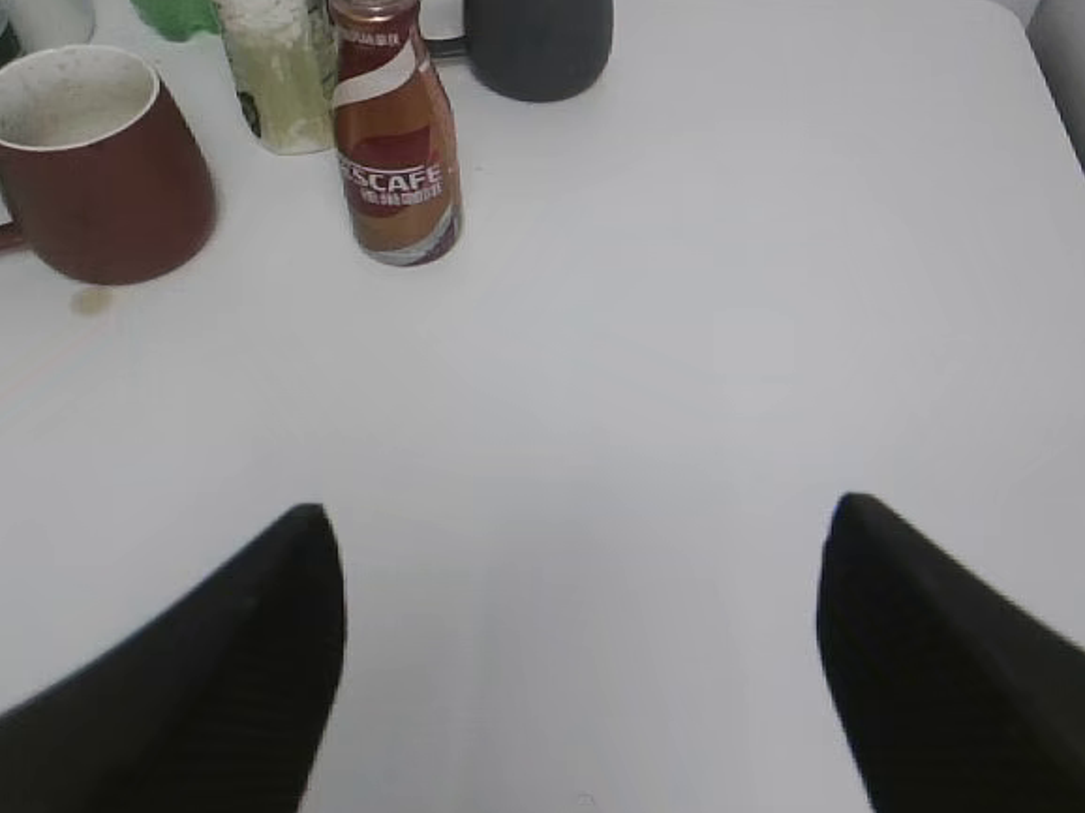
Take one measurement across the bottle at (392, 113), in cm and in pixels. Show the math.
Physical span ~ 4.9 cm
Edge pixels: (335, 119), (449, 108)
Apparent span = sqrt((449 - 335)**2 + (119 - 108)**2) = 115 px
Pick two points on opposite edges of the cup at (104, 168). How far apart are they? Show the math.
Physical span ~ 10.9 cm
Edge pixels: (104, 47), (104, 284)
Apparent span = 284 - 47 = 237 px
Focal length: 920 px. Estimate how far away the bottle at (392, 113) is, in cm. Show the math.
Depth = focal length * physical span / apparent span = 920 * 4.9 / 115 = 39.2 cm
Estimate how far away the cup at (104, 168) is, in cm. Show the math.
Depth = focal length * physical span / apparent span = 920 * 10.9 / 237 = 42.3 cm
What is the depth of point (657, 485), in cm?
38.9
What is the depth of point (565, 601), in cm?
35.7
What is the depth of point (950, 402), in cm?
42.4
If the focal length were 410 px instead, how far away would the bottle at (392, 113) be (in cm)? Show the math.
Depth = focal length * physical span / apparent span = 410 * 4.9 / 115 = 17.5 cm
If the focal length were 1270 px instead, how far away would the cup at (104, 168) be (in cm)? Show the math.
Depth = focal length * physical span / apparent span = 1270 * 10.9 / 237 = 58.4 cm
